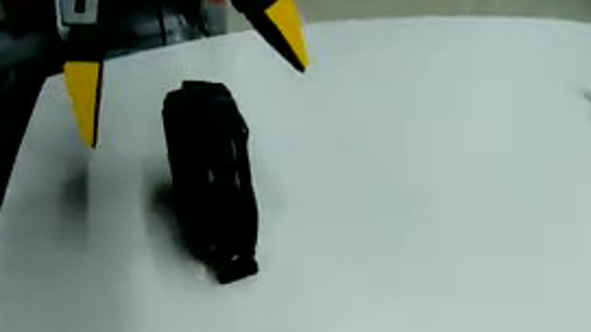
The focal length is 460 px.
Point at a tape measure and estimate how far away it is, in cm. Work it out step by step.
Position in the image: (210, 180)
Opposite edges: (199, 82), (225, 283)
Apparent size = √((225 - 199)² + (283 - 82)²) = 203 px
Actual size ≈ 11.4 cm
Distance = focal length × actual size / apparent size = 460 × 11.4 / 203 = 25.8 cm
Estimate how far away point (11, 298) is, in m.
0.23
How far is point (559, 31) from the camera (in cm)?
69.4
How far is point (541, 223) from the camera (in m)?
0.30
